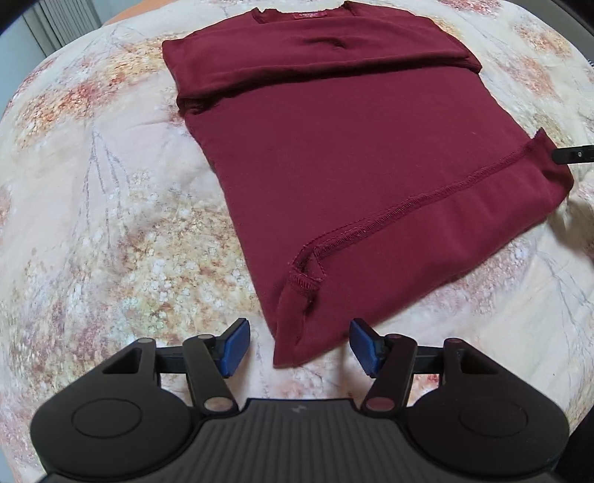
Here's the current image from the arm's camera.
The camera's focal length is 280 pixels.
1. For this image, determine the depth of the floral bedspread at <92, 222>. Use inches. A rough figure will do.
8
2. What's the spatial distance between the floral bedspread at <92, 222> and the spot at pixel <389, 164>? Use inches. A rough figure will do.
11
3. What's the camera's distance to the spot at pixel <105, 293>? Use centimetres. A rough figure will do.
18
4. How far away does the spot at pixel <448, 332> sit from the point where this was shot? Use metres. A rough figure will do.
0.18
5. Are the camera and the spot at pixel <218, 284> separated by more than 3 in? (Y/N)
Y
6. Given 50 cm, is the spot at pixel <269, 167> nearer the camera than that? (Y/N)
Y
